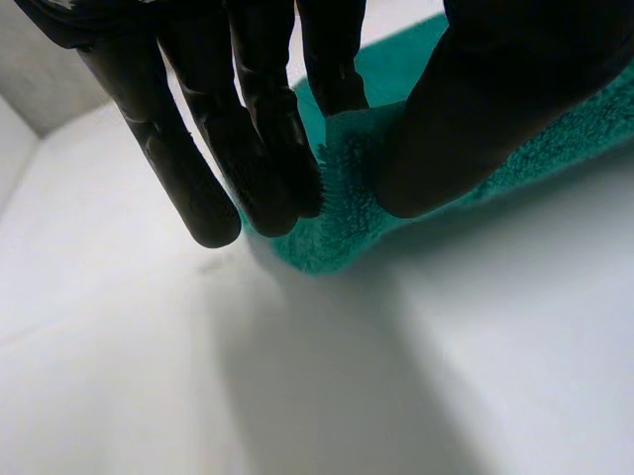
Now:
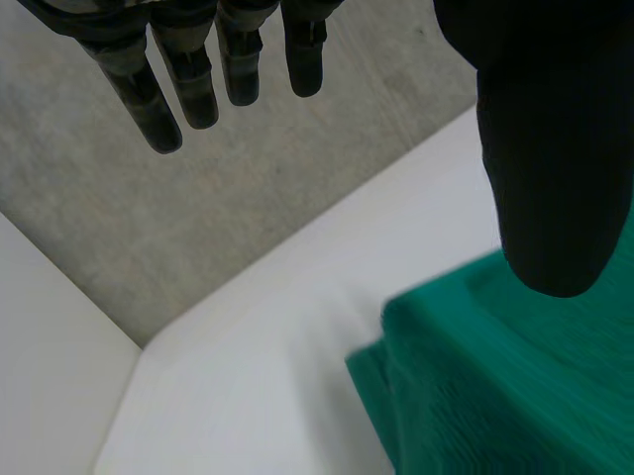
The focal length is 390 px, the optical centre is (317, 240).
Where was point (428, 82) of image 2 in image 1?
out of view
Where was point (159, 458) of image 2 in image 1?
[68, 198]
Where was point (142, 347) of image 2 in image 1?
[41, 138]
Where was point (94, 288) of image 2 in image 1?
out of view
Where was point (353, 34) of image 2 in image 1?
out of view
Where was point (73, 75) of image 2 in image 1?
out of view
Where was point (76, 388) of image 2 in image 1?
out of view
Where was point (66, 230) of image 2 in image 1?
out of view
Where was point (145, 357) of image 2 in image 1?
[47, 145]
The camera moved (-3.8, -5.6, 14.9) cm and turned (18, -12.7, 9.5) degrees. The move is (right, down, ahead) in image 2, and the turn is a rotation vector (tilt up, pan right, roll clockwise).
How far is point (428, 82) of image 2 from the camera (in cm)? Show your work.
In image 1: out of view, so can't triangulate
Estimated depth ≈ 63.5 cm
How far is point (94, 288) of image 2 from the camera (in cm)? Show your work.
In image 1: out of view, so can't triangulate
Estimated depth ≈ 61.7 cm
